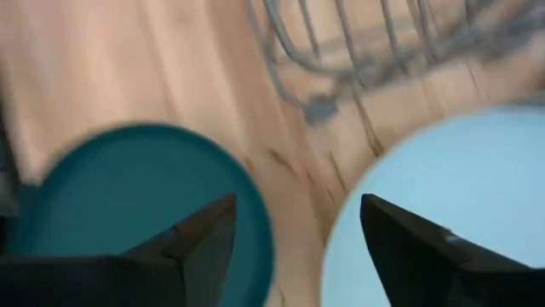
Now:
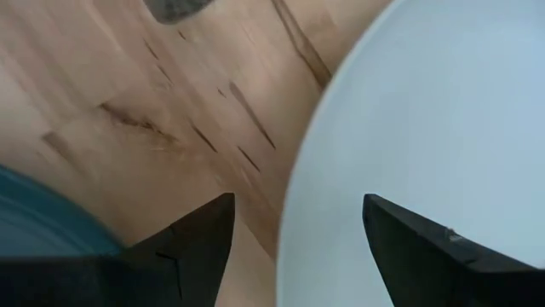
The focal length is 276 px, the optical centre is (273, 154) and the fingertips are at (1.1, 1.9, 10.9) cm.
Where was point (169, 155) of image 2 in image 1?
[291, 181]
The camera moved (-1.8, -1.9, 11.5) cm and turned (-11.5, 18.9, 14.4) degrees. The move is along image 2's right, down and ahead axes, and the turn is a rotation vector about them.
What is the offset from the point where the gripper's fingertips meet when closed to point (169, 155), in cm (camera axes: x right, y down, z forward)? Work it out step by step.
In image 1: (291, 181)
Lens distortion: small
Without the rotation = (291, 181) rotated by (11.5, -18.9, -14.4) degrees = (198, 132)
Disparity in x = 198 - 169 = 29 px
Pixels from centre = 198 - 273 = -75 px
Depth = (focal length · move right - pixels from centre · move ahead) / disparity = (276 · (-1.8) - (-75) · 11.5) / 29 = (-496.8 - (-862.5)) / 29 = 365.7 / 29 = 12.6 cm
Right of the camera = (x - centre x) · depth / focal length = (169 - 273) · 12.6 / 276 = -4.7 cm
Down from the camera = (y - centre y) · depth / focal length = (155 - 154) · 12.6 / 276 = 0.0 cm
Offset = (right, down, depth) - fingertips = (-4.7, 0.0, 12.6) - (1.1, 1.9, 10.9) = (-5.8, -1.9, 1.7) cm
Between the fingers? no
